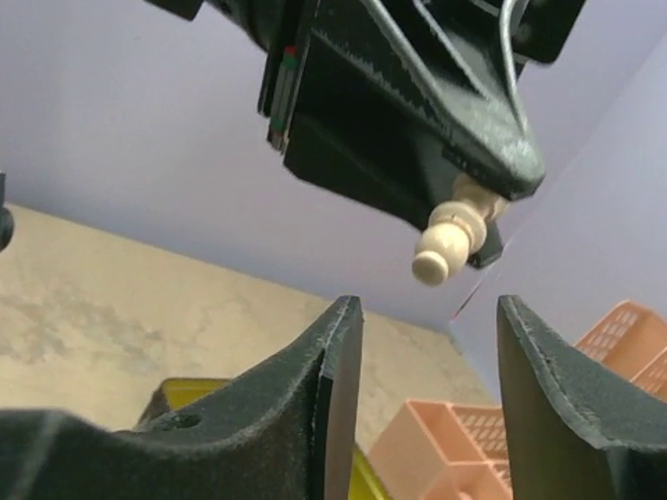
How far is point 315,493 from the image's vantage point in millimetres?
86

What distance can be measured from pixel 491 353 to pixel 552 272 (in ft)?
0.572

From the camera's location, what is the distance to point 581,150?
3.117 ft

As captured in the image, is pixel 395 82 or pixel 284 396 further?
pixel 395 82

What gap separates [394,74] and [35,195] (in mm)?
687

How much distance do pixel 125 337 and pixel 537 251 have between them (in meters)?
0.649

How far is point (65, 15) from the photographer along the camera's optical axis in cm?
65.7

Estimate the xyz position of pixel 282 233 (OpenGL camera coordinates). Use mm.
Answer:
(-69, 24, -878)

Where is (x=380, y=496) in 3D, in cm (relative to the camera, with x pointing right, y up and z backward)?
(4.1, -21.1, -51.6)

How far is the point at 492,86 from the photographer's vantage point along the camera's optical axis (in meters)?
0.169

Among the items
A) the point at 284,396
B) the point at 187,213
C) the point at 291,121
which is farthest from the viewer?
the point at 187,213

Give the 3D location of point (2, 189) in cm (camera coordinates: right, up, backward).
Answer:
(-21.4, 4.0, -43.5)

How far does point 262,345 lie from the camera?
724 millimetres

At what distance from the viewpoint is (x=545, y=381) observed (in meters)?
0.086

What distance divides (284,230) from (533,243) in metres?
0.418

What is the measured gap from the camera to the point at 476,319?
1.045 meters

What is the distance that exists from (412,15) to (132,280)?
59.5 cm

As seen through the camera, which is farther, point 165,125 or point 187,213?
point 187,213

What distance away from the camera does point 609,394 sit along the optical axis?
8.0 cm

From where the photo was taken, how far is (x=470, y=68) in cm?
17.2

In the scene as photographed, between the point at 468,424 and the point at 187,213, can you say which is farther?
the point at 187,213

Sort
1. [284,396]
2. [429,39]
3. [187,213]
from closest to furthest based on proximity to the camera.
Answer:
[284,396]
[429,39]
[187,213]

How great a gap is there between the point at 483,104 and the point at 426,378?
0.754m
